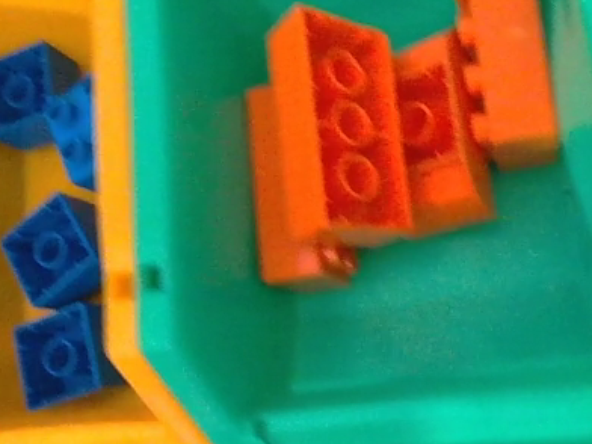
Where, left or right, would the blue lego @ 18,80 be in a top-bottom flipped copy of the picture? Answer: left
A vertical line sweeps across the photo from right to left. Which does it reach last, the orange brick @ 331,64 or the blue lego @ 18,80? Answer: the blue lego
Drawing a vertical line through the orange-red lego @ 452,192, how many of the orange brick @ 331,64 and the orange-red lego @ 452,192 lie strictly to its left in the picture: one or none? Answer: one
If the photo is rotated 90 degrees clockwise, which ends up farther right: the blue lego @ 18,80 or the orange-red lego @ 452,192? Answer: the blue lego
